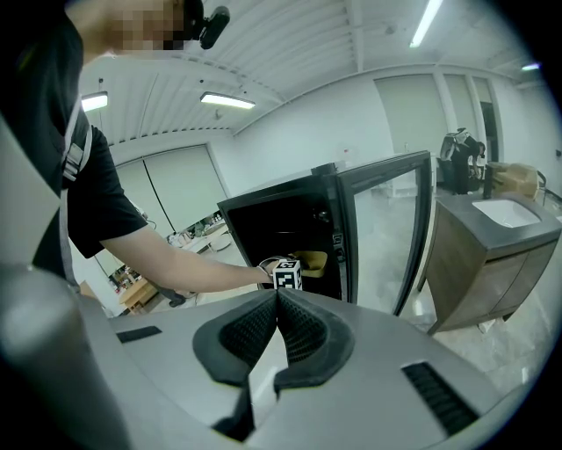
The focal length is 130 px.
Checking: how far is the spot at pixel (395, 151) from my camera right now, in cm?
Around 221.7cm.

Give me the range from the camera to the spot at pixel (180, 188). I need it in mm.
2784mm.

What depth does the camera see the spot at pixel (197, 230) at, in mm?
Close to 3172mm.

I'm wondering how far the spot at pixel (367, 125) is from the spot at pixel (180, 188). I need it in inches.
Approximately 182.8in.

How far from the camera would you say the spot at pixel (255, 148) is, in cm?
378.7cm or so.

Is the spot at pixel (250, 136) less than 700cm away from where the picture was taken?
yes

